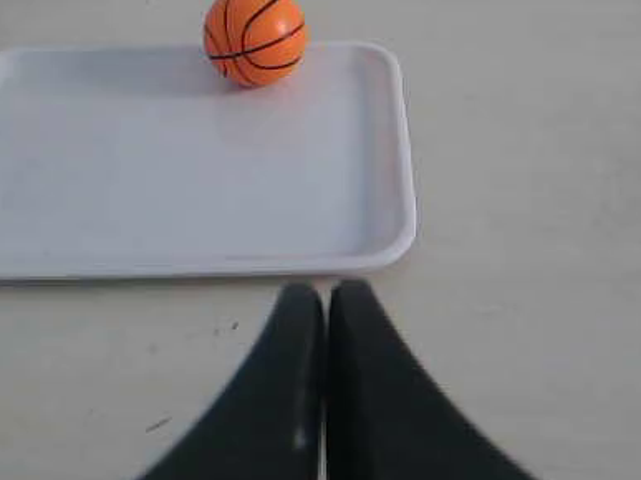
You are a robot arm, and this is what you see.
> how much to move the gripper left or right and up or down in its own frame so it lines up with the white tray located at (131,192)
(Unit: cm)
left by 9.5; down by 10.4
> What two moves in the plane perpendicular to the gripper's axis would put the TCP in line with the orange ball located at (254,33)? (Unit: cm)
left by 3.7; down by 3.8
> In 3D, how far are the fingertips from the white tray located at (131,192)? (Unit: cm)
30.7
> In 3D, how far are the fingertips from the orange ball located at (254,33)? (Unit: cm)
33.9
